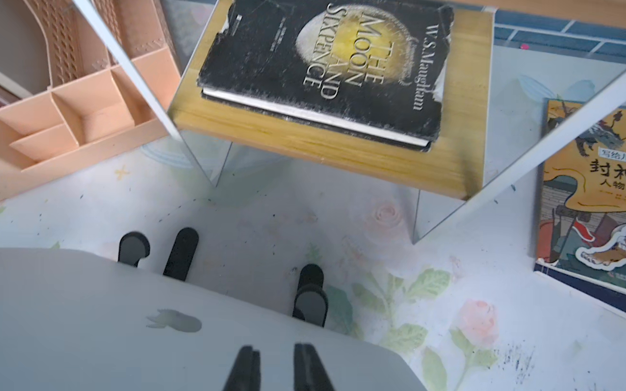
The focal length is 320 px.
Range to the spot at pixel (616, 296)? Tell me briefly.

The camera is 43.7 cm from the spot at pixel (616, 296).

Range to the spot at pixel (527, 270)? Tell me briefly.

The camera is 45.0 cm from the spot at pixel (527, 270).

Range to the spot at pixel (562, 159)? Tell me briefly.

The camera is 48.5 cm from the spot at pixel (562, 159).

Range to the spot at pixel (242, 127)? Tell me briefly.

The camera is 30.2 cm from the spot at pixel (242, 127).

